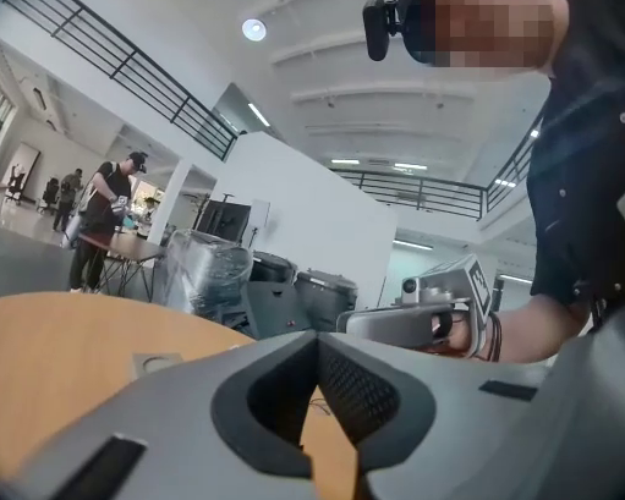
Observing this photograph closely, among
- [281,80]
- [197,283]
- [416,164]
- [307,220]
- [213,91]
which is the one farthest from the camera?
[416,164]

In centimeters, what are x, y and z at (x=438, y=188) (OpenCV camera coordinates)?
(322.4, -153.3, 400.4)

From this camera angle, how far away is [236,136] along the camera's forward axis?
183.02 inches

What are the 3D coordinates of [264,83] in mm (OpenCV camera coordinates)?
(-1578, -5332, 4549)

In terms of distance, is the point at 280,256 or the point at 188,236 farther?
the point at 280,256

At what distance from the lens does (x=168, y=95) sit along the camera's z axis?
2.68 meters

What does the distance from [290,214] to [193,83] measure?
13.926 ft

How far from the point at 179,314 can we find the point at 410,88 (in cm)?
664.7

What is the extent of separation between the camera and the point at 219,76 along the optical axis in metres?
3.47

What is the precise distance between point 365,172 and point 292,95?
4153 mm

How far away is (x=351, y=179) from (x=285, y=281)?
402.9cm

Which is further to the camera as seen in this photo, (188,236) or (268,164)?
(268,164)

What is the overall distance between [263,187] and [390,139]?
5.51m

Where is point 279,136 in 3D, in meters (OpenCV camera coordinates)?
(-1.253, -4.230, 6.109)

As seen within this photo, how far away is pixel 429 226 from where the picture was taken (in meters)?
3.70

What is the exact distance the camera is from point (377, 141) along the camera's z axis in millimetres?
6342

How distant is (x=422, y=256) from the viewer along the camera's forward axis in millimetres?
4925

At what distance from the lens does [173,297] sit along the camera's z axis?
123.8 cm

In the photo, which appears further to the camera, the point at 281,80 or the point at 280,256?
the point at 281,80

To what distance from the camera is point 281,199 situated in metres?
3.38

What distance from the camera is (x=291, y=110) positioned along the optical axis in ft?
19.47

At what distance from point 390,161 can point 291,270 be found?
276.43 inches

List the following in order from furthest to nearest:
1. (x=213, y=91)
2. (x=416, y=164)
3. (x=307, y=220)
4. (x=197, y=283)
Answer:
(x=416, y=164) → (x=213, y=91) → (x=307, y=220) → (x=197, y=283)
